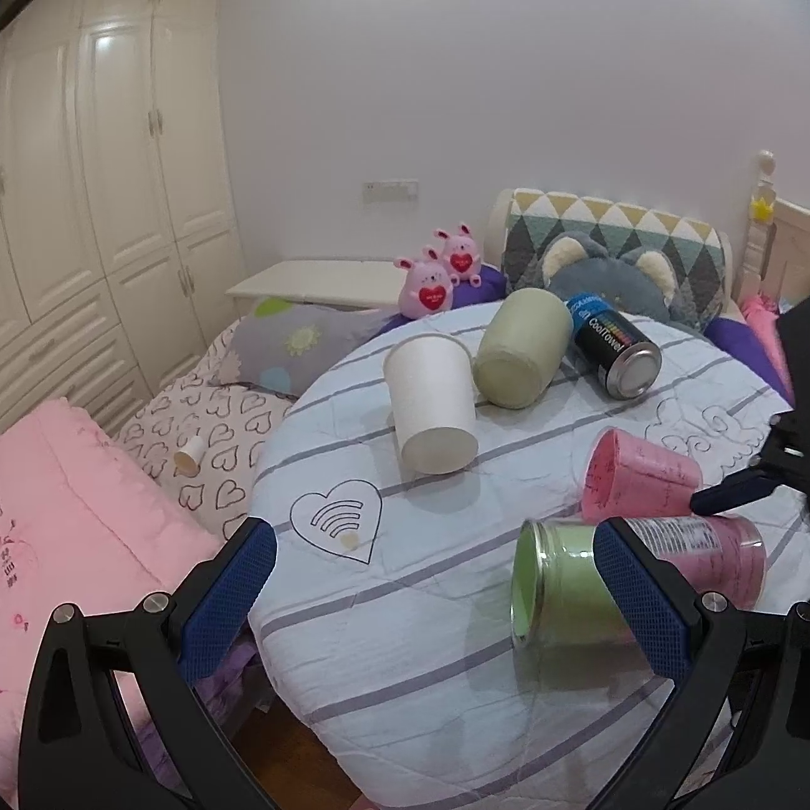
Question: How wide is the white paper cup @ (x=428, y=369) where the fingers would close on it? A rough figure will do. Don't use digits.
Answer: fifty-eight millimetres

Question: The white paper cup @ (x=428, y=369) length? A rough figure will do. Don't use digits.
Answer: one hundred four millimetres

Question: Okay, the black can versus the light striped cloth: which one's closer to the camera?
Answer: the light striped cloth

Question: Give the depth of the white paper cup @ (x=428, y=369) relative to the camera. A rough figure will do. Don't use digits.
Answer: two hundred sixty-nine millimetres

